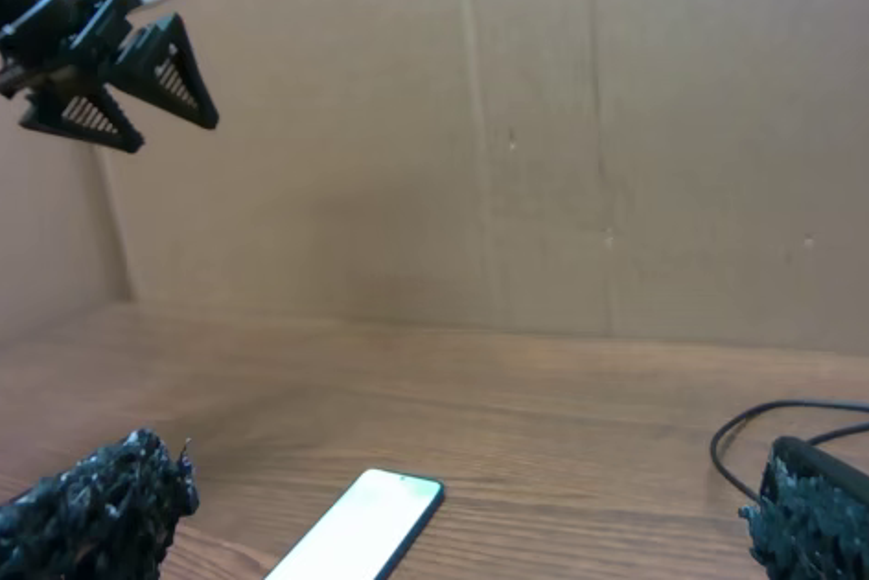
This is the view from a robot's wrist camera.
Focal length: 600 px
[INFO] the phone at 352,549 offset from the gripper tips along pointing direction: 0.209m
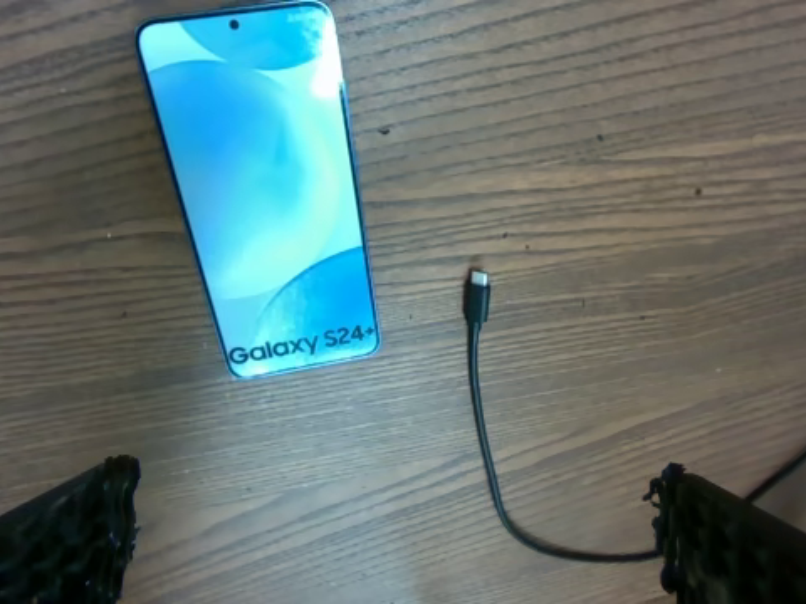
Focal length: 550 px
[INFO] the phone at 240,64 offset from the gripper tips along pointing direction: 0.155m
